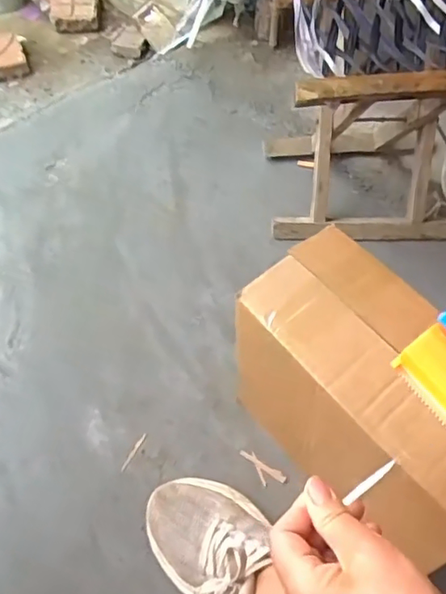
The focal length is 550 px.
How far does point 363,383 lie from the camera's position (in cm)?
43.2

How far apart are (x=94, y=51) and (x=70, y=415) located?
0.777 m

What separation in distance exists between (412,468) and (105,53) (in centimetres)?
99.7

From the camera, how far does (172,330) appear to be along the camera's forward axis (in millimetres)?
721

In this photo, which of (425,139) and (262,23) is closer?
(425,139)

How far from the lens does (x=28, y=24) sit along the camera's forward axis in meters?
1.152

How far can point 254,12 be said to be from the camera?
1027mm

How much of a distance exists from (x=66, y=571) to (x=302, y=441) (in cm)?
27.1

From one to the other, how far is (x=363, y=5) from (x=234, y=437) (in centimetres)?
54.5

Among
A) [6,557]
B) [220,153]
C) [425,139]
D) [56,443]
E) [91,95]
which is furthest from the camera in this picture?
[91,95]

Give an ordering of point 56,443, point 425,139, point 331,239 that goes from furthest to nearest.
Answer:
point 425,139 → point 56,443 → point 331,239

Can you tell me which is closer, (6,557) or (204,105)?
(6,557)

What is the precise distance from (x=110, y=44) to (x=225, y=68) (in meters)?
0.261

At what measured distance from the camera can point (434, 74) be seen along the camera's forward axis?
0.574m

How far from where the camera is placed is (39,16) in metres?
1.154

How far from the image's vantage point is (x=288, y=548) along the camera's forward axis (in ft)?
1.023

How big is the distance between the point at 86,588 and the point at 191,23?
937 millimetres

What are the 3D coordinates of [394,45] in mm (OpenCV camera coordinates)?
(197, -289, 608)

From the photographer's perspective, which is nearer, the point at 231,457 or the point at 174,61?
the point at 231,457

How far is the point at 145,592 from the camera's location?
0.574m

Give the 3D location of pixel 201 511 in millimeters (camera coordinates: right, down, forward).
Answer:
(-20, 210, 556)

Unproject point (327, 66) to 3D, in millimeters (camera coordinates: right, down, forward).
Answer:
(116, -255, 593)

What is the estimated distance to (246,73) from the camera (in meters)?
0.974
